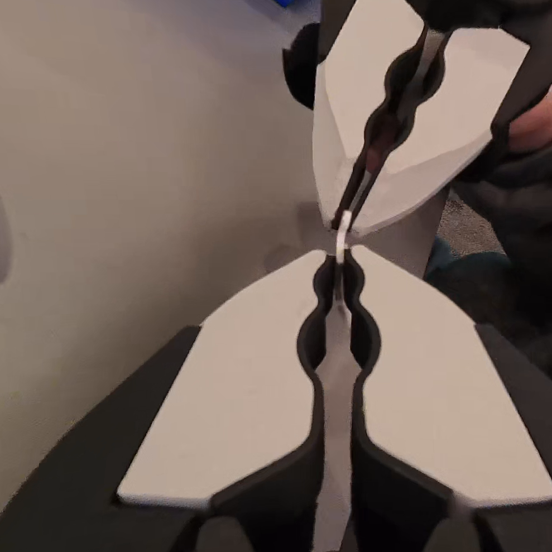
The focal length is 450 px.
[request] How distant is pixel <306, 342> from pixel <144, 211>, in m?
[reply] Around 0.158 metres, point to point.
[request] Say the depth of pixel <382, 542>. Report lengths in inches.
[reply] The camera is 6.9 inches from pixel <382, 542>.
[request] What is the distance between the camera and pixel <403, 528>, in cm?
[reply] 6.9 centimetres from the camera.
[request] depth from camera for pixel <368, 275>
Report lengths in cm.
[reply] About 10.8 centimetres from the camera.
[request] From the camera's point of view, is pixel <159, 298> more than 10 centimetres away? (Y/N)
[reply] Y
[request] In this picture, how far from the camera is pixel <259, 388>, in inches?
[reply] It's about 3.2 inches away.
